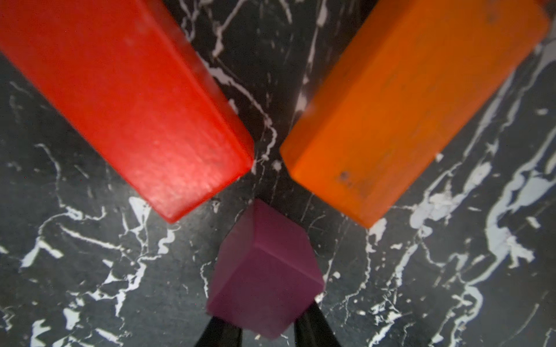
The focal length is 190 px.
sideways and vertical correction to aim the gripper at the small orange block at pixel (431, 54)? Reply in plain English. Go 31 millimeters to the right and 91 millimeters up.
